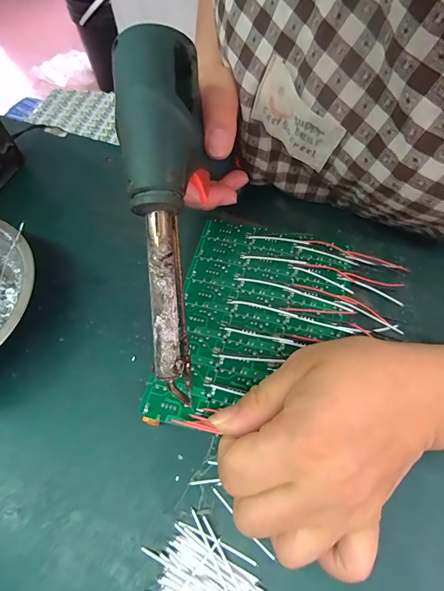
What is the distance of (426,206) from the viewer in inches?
6.91

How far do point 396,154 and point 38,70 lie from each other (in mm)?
2628

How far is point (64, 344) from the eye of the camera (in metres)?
0.225

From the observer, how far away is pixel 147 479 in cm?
18.5

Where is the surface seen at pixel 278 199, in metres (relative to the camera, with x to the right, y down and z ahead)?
(0.050, -0.083, 0.285)

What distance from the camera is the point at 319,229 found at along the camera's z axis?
27.1 centimetres

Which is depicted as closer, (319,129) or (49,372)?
(319,129)

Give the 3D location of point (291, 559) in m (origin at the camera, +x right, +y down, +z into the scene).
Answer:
(0.031, 0.120, 0.148)

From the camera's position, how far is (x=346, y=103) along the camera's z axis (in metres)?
0.168

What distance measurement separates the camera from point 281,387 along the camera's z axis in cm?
16.1

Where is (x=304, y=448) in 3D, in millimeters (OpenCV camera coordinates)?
(34, 64, 136)

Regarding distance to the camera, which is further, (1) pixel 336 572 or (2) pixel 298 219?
(2) pixel 298 219

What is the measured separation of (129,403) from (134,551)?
0.075 m

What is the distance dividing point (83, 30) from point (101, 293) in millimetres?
1961

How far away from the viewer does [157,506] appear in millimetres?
179

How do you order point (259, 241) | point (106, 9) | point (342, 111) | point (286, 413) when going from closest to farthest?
point (286, 413), point (342, 111), point (259, 241), point (106, 9)

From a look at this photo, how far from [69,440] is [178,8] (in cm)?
174.5

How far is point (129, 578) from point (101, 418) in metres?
0.081

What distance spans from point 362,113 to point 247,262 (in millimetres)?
113

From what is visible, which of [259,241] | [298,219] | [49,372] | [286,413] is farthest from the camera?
[298,219]

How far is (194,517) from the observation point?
17.4cm

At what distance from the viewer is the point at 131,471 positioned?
18.8 centimetres

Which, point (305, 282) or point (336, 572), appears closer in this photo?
point (336, 572)
